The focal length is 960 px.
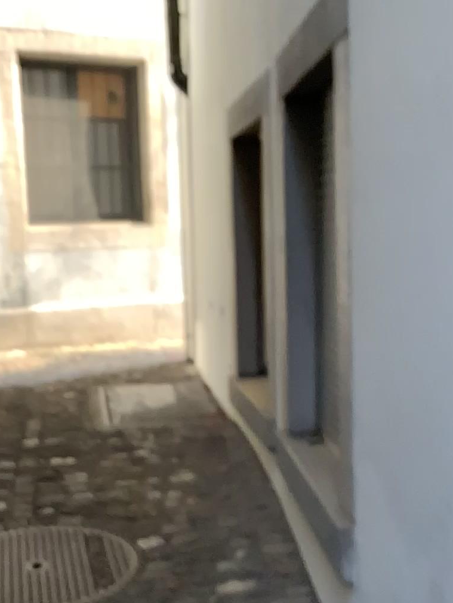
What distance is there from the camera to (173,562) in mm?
3146

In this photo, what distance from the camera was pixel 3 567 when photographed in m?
3.15

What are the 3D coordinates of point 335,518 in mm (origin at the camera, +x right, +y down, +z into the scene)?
(276, 552, 2441)

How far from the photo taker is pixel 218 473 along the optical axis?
160 inches

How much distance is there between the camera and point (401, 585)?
1851 millimetres

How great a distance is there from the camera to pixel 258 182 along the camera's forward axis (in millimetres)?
4067

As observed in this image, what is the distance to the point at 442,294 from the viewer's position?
1552mm

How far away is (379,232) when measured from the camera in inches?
76.8

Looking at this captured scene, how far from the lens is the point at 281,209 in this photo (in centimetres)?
347

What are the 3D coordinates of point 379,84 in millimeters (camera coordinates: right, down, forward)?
(296, -420, 1928)

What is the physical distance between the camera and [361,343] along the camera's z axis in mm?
2142
